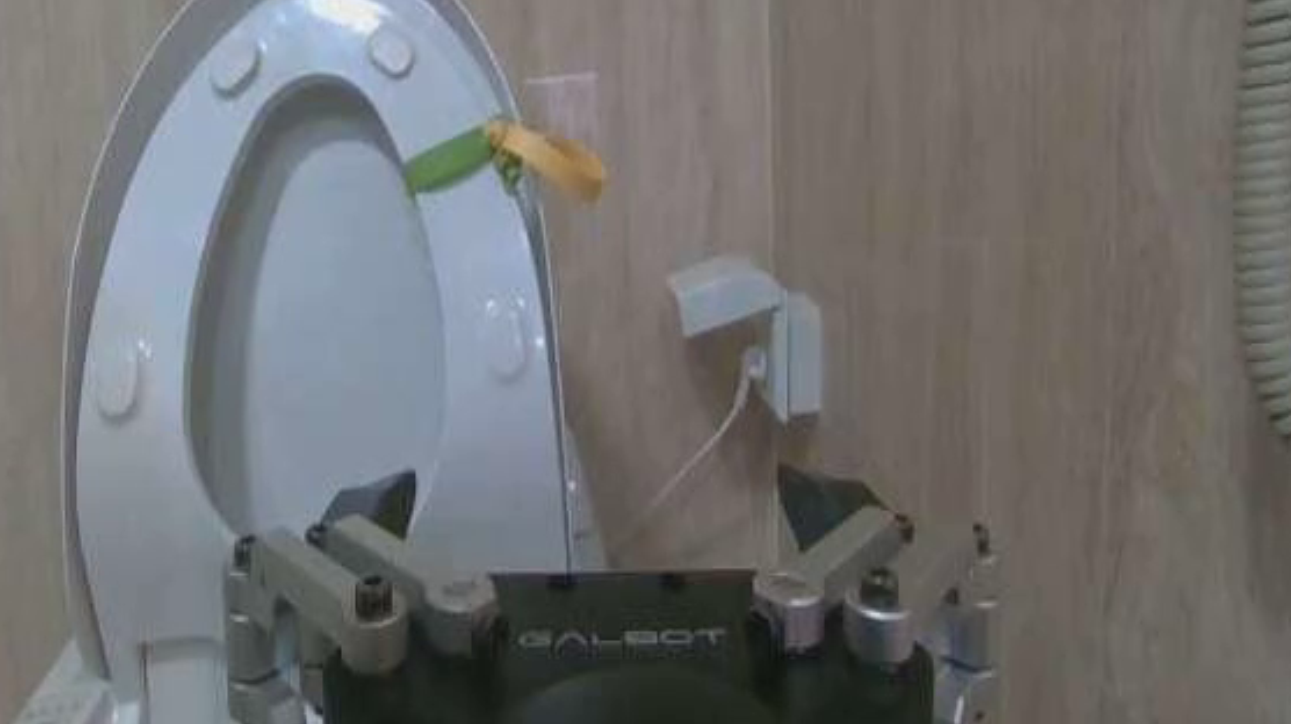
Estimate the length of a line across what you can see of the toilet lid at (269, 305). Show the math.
Real size: about 36.8 cm
Edge pixels: (68, 321), (549, 284)
Size in pixels = sqrt((549 - 68)^2 + (321 - 284)^2) = 482 px
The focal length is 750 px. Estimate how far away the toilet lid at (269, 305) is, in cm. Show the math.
Distance = focal length * real size / size in pixels = 750 * 36.8 / 482 = 57.3 cm
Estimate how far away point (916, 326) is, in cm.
61.8
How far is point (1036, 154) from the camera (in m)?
0.46
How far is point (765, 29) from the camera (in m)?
0.93
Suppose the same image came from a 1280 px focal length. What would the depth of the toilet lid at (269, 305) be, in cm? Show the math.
Distance = focal length * real size / size in pixels = 1280 * 36.8 / 482 = 97.7 cm
